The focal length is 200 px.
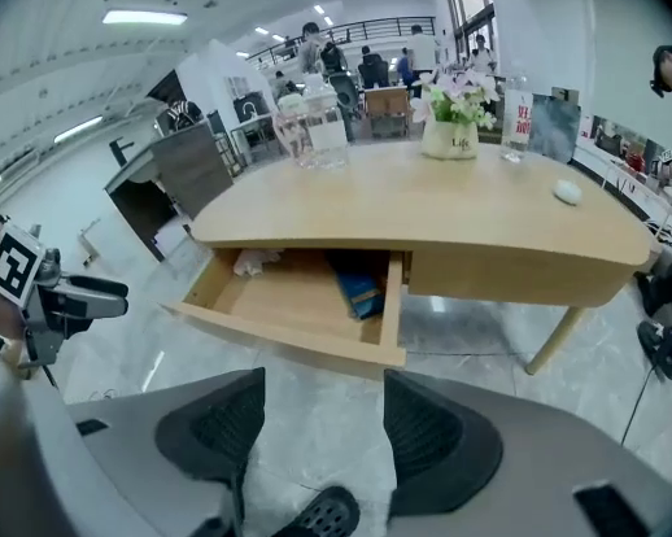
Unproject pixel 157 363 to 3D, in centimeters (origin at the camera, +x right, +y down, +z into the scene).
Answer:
(-79.5, 42.3, 62.2)

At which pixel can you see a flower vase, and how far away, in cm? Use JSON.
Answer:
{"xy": [453, 129], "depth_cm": 31.7}

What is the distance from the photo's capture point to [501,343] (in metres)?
0.480

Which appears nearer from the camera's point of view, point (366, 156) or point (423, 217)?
point (423, 217)

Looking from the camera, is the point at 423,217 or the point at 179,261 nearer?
the point at 423,217

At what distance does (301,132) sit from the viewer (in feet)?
1.445

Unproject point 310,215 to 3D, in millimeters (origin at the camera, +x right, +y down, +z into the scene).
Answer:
(-36, -75, 274)

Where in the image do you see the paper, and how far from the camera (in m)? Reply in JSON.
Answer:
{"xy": [253, 262], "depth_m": 0.372}

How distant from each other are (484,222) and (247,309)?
36.8cm

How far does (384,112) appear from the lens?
2461 mm

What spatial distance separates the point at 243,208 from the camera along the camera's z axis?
366 mm

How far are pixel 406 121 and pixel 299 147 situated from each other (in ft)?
9.932

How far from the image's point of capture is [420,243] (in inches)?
7.92

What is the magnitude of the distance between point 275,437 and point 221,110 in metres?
4.736

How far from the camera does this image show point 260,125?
3022mm

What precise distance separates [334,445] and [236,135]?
14.540ft

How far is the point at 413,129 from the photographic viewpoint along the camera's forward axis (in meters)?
2.866

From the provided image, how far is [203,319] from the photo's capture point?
222 millimetres

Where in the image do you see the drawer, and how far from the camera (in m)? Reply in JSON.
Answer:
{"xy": [287, 319], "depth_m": 0.284}
